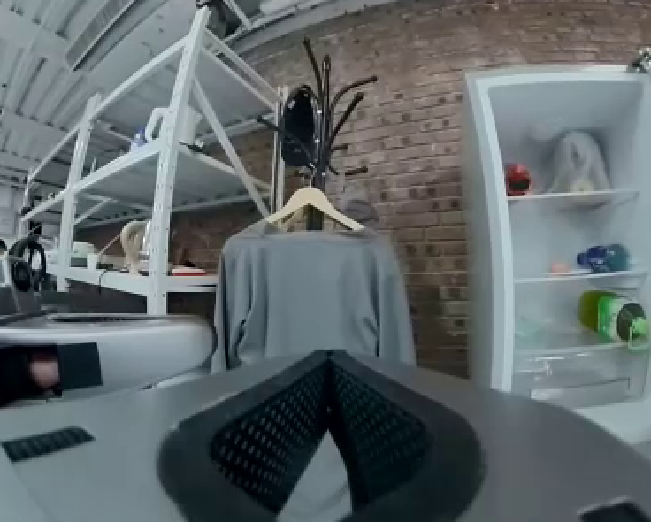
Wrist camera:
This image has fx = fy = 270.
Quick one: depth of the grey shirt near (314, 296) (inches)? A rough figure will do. Approx. 25 inches
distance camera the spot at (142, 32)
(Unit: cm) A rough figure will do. Approx. 121 centimeters
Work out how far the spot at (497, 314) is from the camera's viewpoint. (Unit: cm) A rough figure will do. Approx. 45 centimeters
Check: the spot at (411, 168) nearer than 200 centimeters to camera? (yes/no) Yes
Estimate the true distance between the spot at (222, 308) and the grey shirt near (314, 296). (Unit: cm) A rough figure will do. Approx. 25 centimeters
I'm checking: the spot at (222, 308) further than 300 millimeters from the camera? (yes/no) Yes
